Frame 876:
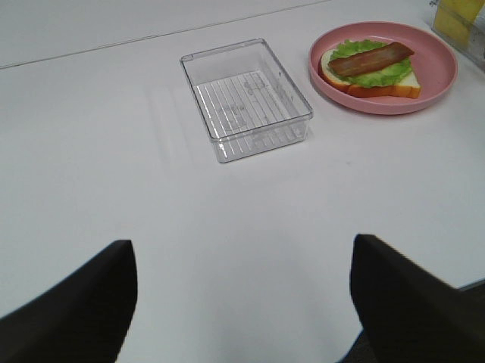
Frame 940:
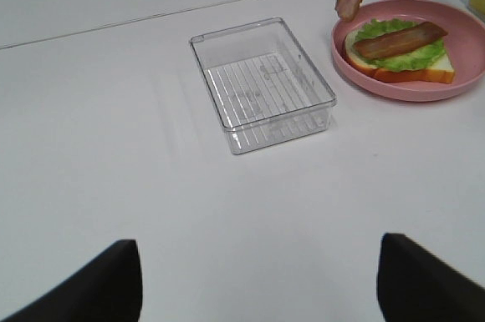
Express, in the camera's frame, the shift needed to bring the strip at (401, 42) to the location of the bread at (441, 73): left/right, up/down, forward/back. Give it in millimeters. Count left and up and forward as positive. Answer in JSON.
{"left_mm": -42, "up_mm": -46, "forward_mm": -24}
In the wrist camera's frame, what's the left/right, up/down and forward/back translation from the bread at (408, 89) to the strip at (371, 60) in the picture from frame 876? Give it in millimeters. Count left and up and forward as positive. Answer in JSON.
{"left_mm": 42, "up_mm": 46, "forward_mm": 24}
